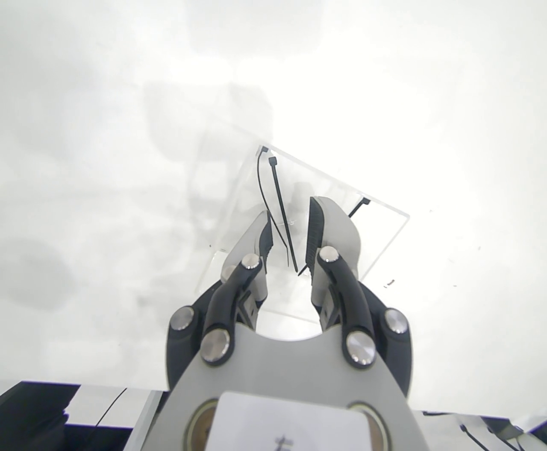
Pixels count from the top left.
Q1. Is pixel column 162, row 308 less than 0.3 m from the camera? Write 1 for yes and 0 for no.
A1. 1

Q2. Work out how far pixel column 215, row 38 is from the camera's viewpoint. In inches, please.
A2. 4 in, roughly.

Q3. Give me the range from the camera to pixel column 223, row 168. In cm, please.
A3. 12 cm.

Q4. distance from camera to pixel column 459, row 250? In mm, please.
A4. The camera is 177 mm from pixel column 459, row 250.

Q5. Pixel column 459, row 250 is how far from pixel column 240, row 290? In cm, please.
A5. About 20 cm apart.

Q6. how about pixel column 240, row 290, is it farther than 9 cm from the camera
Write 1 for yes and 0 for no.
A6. 0

